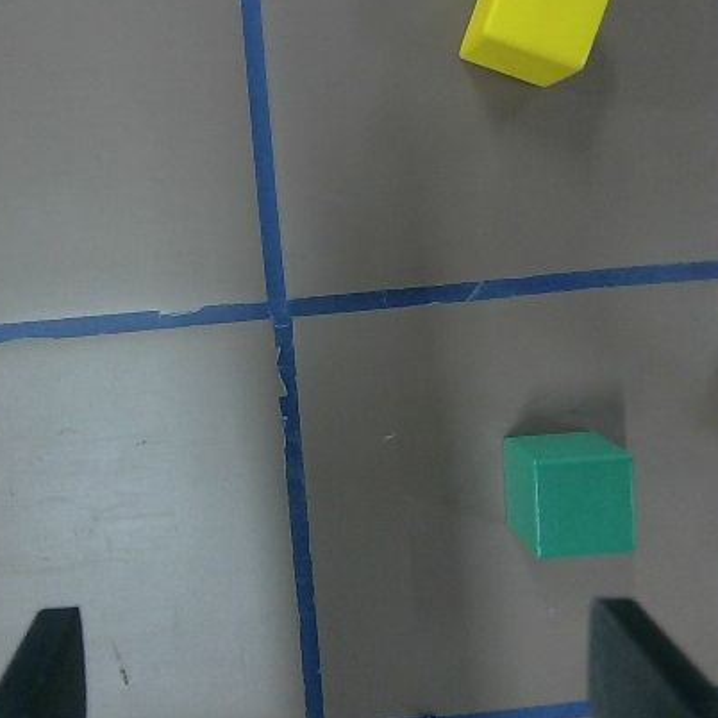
Query: Does the green block sit on the left-hand side of the gripper in this picture? (yes/no)
Result: no
